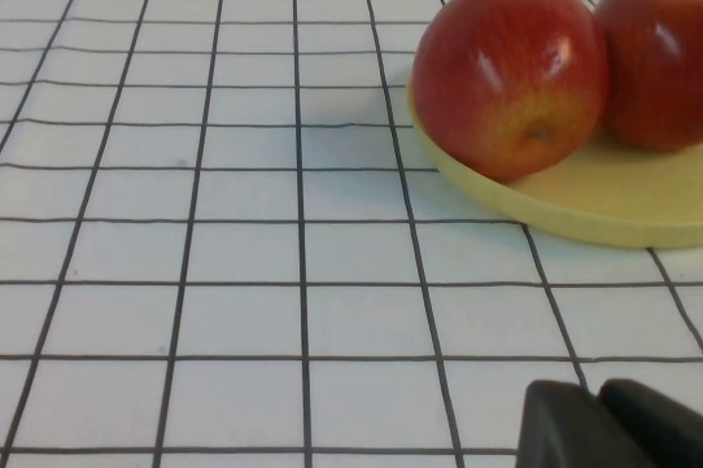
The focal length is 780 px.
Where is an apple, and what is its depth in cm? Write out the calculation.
Location: (510, 82)
Edges: (435, 17), (591, 134)
Size in the image = √((591 - 435)² + (134 - 17)²) = 195 px
True size ≈ 8.2 cm
Distance = focal length · true size / size in the image = 780 · 8.2 / 195 = 32.8 cm
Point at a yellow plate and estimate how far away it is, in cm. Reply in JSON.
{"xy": [610, 195], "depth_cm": 34.9}
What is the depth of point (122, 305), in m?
0.302
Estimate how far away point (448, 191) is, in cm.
35.8
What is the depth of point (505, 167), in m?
0.330
